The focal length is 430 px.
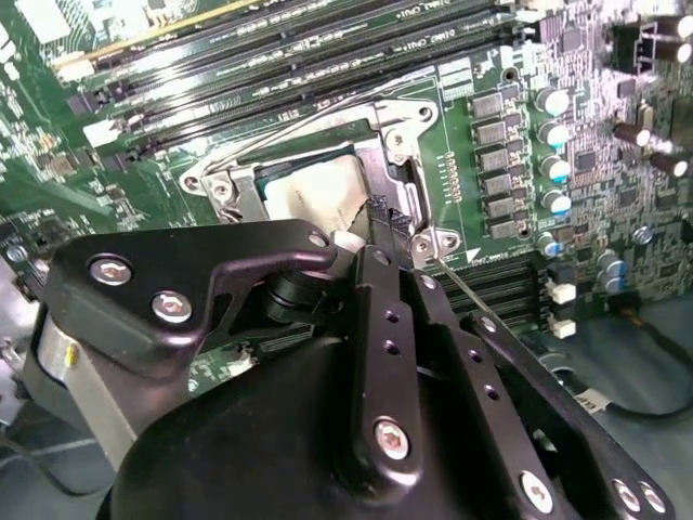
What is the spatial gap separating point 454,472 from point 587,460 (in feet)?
0.105

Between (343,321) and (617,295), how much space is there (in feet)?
0.547

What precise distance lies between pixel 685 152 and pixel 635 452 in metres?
0.115

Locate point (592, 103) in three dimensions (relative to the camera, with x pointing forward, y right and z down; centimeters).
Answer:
(15.7, 9.2, -5.7)

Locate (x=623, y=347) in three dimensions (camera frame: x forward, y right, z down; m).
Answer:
(0.191, 0.125, 0.040)

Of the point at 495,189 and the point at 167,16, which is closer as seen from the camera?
the point at 167,16

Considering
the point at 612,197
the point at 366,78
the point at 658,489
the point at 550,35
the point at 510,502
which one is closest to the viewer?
the point at 510,502

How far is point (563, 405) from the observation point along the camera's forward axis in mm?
96

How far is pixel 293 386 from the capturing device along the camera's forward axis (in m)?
0.073

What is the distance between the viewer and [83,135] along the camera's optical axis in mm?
161

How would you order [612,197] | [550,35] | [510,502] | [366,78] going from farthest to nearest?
[612,197], [366,78], [550,35], [510,502]

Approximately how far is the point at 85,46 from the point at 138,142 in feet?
0.115

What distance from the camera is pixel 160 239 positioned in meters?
0.084

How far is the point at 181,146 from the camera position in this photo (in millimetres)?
163

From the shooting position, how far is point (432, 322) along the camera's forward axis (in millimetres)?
102

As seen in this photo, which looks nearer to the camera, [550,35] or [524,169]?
[550,35]

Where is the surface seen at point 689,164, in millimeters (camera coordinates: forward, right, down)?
(169, 137, -37)

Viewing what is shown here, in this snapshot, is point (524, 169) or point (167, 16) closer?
point (167, 16)

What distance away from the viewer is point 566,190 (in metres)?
0.174

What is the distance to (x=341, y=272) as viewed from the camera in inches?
4.53

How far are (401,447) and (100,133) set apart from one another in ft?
0.458

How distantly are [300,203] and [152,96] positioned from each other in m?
0.064

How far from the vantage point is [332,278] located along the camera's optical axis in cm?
11.1
